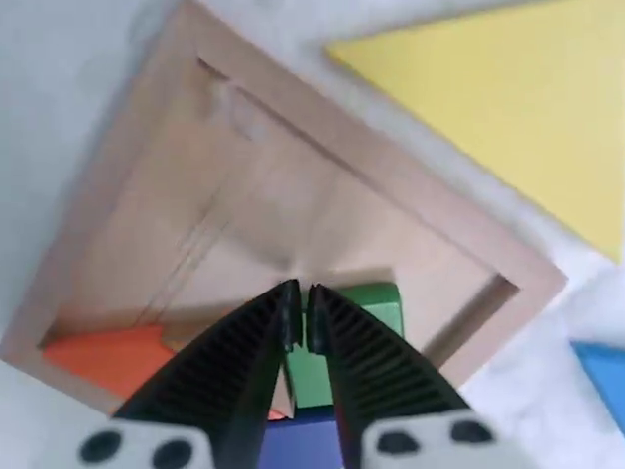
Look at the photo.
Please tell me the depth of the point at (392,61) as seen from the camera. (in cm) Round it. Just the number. 10
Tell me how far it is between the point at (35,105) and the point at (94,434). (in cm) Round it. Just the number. 8
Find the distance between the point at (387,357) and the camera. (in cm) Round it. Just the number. 9
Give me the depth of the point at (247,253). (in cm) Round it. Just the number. 13
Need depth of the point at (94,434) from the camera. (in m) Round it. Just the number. 0.07
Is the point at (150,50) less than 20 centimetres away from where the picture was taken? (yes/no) Yes.
